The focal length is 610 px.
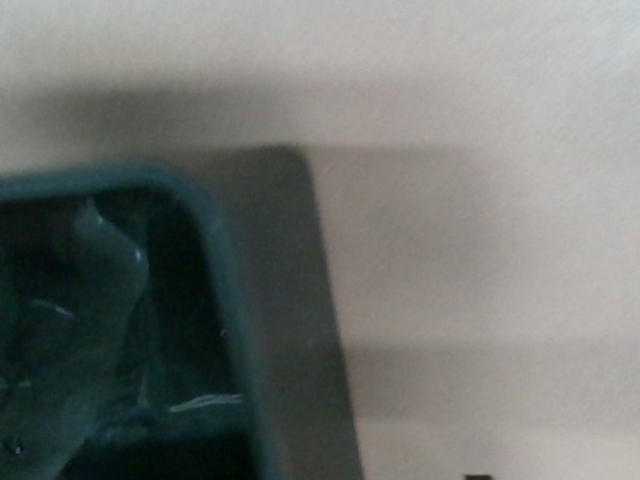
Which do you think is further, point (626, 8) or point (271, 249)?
point (626, 8)

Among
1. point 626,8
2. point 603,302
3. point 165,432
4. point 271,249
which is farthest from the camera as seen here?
point 165,432

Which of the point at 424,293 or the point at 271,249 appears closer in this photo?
the point at 271,249

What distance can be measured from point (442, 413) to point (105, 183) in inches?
6.37

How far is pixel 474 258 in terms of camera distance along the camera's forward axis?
0.671ft

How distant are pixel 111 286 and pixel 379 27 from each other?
11.9cm

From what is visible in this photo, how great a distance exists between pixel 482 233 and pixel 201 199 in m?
0.122

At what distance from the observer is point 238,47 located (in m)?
0.204

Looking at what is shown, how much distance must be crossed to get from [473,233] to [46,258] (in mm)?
139

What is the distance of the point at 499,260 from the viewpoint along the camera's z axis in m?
0.203

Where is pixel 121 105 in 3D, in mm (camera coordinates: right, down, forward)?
(-66, -45, 215)

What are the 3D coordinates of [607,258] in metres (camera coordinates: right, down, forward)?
(0.097, 0.006, 0.194)

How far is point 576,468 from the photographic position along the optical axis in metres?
0.217

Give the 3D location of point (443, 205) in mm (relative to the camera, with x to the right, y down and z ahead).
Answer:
(42, -12, 202)

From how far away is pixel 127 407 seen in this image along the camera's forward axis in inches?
8.58

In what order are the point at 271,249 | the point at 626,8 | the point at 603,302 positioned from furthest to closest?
the point at 603,302 → the point at 626,8 → the point at 271,249

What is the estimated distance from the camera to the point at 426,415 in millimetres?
225

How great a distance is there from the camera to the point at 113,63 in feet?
0.697

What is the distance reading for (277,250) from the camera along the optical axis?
145 mm

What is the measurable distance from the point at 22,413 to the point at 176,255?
84mm

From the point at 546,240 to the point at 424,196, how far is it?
0.044m

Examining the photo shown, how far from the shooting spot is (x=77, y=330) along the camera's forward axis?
8.25 inches

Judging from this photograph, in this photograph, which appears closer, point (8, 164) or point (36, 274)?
point (36, 274)
